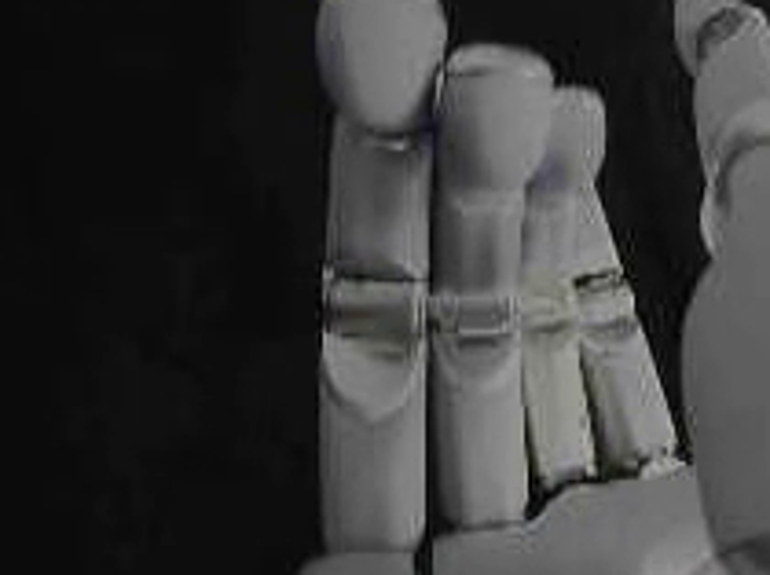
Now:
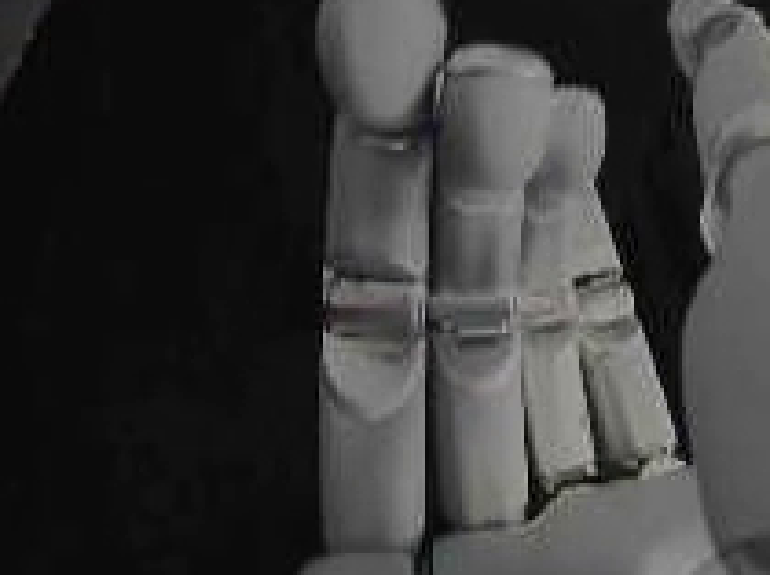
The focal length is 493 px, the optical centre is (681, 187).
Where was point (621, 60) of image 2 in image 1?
[593, 30]
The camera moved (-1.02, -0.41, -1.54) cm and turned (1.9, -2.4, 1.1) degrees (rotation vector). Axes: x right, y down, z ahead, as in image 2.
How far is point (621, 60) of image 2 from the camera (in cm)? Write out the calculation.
Match in image 1: (593, 30)
Lens distortion: too large to triangulate
Estimated depth ≈ 65.9 cm
